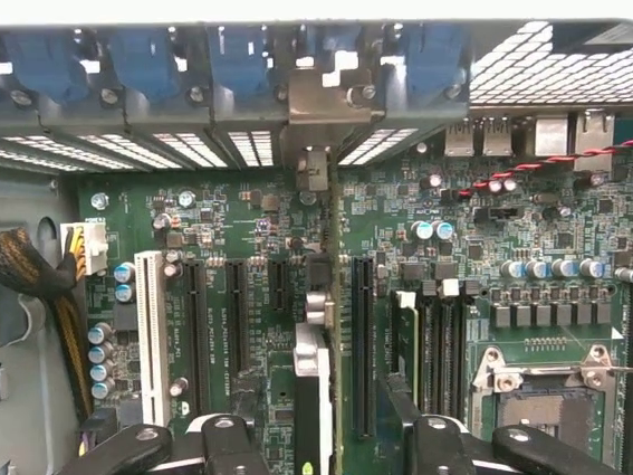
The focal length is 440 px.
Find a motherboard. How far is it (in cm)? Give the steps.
Pixel: (486, 293)
Endpoints: (93, 348), (628, 307)
Size in pixels = sqrt((628 - 93)^2 + (348 - 307)^2) = 537 px
True size ≈ 27.1 cm
Distance from the camera = focal length * true size / size in pixels = 440 * 27.1 / 537 = 22.2 cm
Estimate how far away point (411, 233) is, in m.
0.217
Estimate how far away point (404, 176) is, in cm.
21.5
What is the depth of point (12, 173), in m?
0.171
